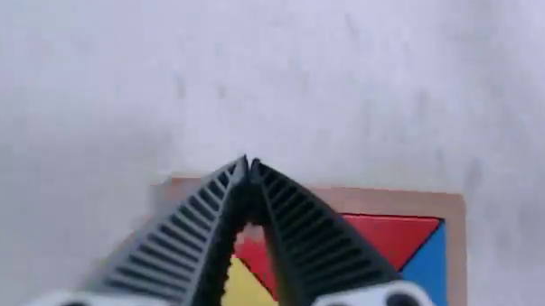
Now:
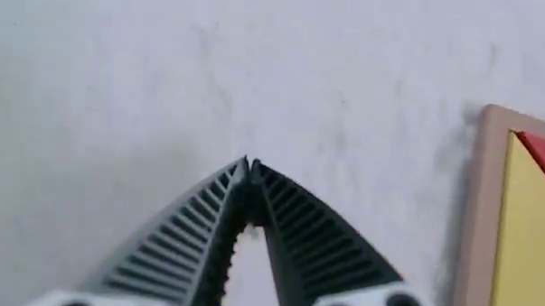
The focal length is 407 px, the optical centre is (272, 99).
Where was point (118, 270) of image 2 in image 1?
on the gripper
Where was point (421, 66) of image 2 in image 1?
[87, 138]
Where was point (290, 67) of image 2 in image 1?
out of view
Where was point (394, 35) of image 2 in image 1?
[47, 103]
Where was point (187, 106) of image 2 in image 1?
out of view
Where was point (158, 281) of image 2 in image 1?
on the gripper
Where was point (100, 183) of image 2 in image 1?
out of view
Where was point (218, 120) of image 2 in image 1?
out of view
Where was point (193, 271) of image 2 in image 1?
on the gripper
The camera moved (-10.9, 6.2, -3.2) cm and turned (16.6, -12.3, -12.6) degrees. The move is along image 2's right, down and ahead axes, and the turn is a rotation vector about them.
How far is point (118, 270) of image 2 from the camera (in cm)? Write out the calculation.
Match in image 1: it moves with the camera, so can't triangulate
Estimated depth ≈ 8.2 cm
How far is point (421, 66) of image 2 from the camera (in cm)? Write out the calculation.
Match in image 1: (87, 138)
Lens distortion: small
Corrected for the turn = (87, 138) rotated by (-16.6, 12.3, 12.6) degrees = (160, 223)
Disparity in x = 160 − 421 = -261 px
Pixels from centre = 160 − 272 = -112 px
Depth = (focal length × move right − pixels from centre × move ahead) ÷ disparity = (407 × (-10.9) − (-112) × (-3.2)) ÷ (-261) = (-4436.3 − 358.4) ÷ (-261) = -4794.7 ÷ (-261) = 18.4 cm
